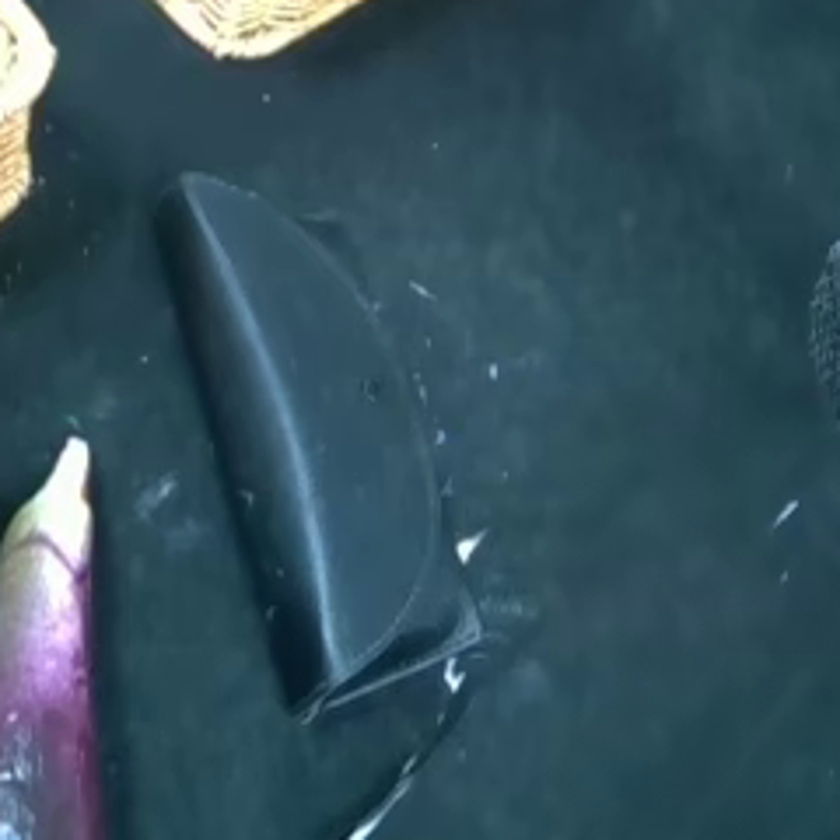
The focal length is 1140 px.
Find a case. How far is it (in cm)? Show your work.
Location: (309, 456)
Edge pixels: (254, 195), (390, 688)
Span in pixels = sqrt((390 - 254)^2 + (688 - 195)^2) = 511 px
Actual span: about 16.6 cm
Depth = focal length * actual span / span in pixels = 1140 * 16.6 / 511 = 37.0 cm
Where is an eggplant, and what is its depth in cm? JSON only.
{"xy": [33, 733], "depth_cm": 28.7}
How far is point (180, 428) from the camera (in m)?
0.38
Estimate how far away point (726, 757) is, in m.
0.38
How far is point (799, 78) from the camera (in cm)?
54.3
